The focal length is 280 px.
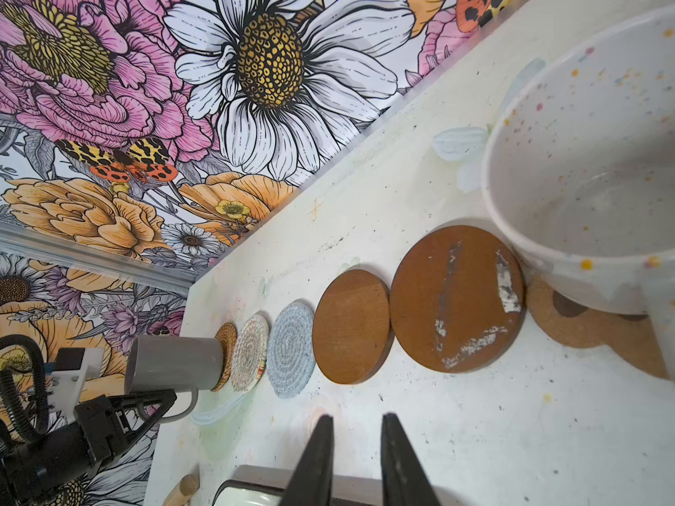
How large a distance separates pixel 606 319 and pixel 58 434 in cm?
51.2

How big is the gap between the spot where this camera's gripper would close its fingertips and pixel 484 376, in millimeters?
139

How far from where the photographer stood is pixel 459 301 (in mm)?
206

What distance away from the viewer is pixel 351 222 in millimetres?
354

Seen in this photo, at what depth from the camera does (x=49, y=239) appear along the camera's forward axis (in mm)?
658

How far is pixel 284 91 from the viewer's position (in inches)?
15.09

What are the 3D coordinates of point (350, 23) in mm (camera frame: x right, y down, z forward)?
(15, -232, 320)

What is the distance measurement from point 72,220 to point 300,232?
1.668 ft

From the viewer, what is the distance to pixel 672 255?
73 millimetres

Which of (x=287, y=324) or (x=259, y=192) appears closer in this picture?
(x=287, y=324)

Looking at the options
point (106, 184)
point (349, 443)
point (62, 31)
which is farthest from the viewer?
point (106, 184)

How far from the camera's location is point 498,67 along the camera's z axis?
0.866 ft

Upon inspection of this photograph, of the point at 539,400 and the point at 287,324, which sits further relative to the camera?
the point at 287,324

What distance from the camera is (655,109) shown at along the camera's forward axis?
119 millimetres

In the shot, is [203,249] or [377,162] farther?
[203,249]

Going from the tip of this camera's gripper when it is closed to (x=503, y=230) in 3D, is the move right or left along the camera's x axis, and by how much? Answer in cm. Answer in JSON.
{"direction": "right", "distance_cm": 6.2}

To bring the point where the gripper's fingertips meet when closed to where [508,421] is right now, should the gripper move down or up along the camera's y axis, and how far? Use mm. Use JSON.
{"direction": "down", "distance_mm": 45}

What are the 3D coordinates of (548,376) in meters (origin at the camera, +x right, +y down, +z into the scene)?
(0.129, 0.071, 0.161)

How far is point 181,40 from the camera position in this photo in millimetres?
338

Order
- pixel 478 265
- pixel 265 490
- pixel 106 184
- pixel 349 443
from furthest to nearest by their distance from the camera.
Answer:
pixel 106 184 > pixel 265 490 > pixel 349 443 > pixel 478 265

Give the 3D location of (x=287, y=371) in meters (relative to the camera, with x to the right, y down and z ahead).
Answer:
(-0.059, 0.136, 0.343)

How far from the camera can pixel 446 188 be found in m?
0.263

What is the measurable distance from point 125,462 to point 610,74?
2.976ft

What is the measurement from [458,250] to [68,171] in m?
0.617

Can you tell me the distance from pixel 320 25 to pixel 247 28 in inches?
3.13

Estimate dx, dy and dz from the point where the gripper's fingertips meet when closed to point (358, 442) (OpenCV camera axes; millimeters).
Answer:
(14, 103, 154)

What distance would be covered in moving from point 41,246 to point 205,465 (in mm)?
578
